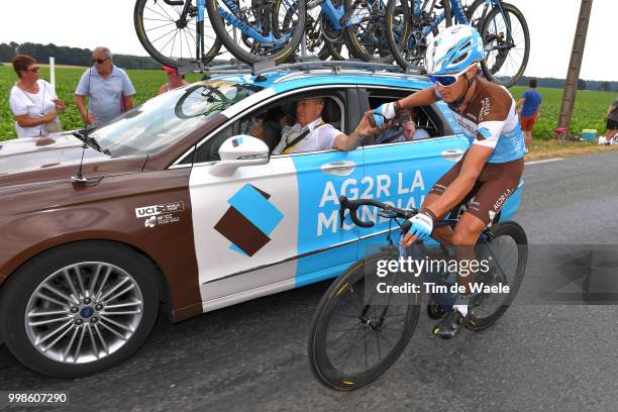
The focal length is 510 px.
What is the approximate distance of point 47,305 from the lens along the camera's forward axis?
253 cm

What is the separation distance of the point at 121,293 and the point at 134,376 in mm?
483

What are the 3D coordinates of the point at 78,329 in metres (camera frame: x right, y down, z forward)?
(-1.21, 0.65, 2.67)

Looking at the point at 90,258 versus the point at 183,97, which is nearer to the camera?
the point at 90,258

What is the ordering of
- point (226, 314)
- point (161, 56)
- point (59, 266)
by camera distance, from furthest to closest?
point (161, 56)
point (226, 314)
point (59, 266)

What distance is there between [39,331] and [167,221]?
2.72ft

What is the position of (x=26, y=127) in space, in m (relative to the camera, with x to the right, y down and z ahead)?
(-2.90, -0.80, 5.22)

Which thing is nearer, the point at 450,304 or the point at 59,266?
the point at 59,266

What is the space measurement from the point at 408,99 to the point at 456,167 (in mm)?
528

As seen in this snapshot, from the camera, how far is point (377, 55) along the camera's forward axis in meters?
5.59

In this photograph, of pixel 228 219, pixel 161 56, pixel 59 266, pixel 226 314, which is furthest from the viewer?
pixel 161 56

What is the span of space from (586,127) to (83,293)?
2266 centimetres

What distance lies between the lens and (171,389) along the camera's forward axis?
8.86 feet

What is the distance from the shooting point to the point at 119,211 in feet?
8.57

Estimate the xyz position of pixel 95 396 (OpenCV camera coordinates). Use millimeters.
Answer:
(-1093, 974, 2604)

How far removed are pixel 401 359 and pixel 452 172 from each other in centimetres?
120

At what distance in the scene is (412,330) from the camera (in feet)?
9.30

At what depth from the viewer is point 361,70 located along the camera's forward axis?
410 centimetres

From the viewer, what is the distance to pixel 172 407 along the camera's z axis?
8.35ft

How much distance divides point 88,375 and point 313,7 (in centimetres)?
361

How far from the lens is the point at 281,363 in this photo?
3.00 meters

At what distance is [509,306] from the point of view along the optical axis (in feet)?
12.1

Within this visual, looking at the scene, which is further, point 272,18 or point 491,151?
point 272,18
